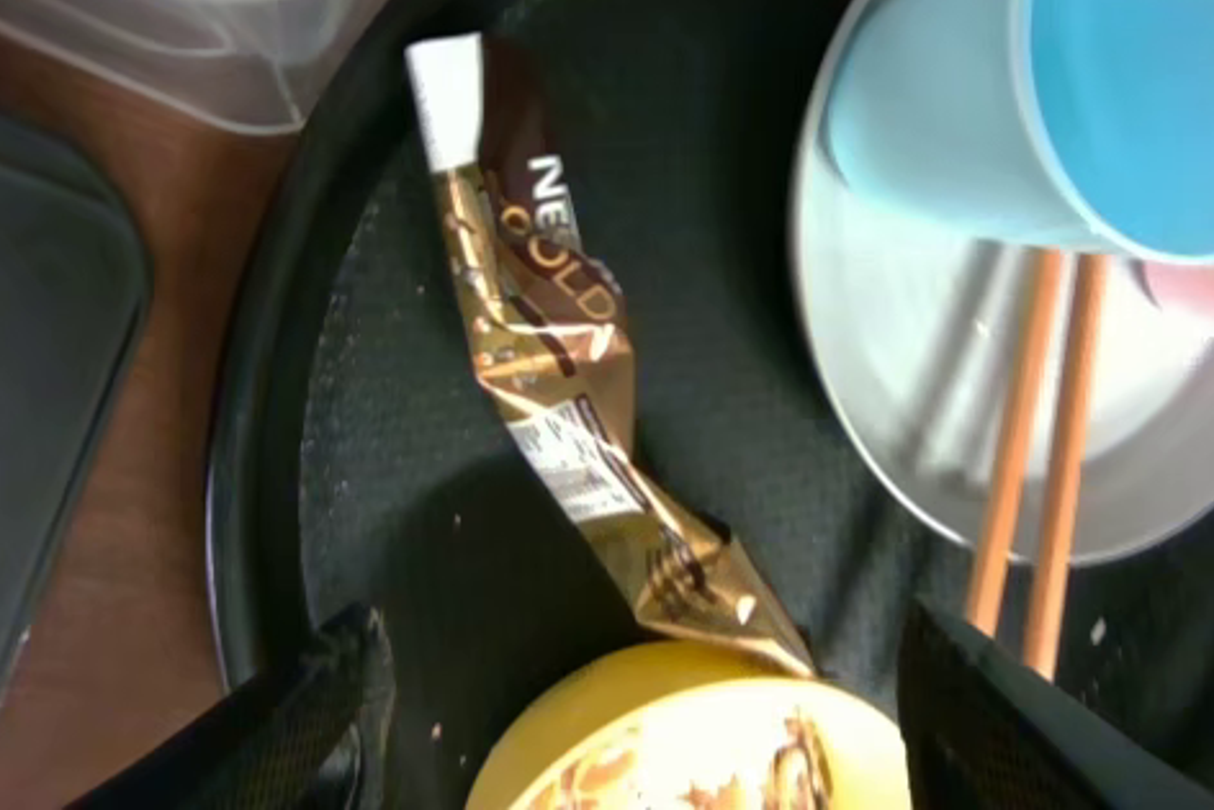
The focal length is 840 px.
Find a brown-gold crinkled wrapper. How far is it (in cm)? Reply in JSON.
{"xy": [541, 304], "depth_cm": 18.5}
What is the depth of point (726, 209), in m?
0.213
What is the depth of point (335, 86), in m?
0.166
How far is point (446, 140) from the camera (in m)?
0.178
